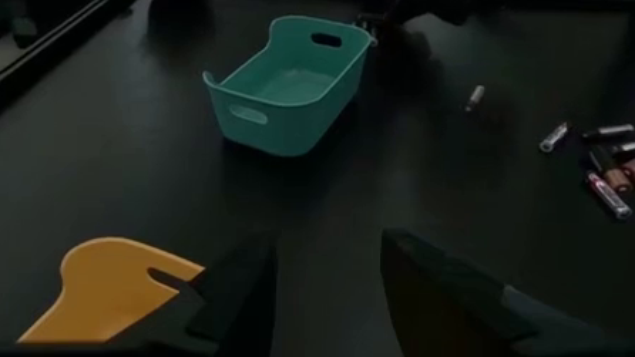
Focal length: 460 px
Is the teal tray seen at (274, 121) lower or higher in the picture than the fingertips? higher
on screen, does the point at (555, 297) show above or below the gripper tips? below
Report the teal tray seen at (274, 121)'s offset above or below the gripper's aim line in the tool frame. 1.2 in down
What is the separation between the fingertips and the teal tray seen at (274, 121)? 9.7 in
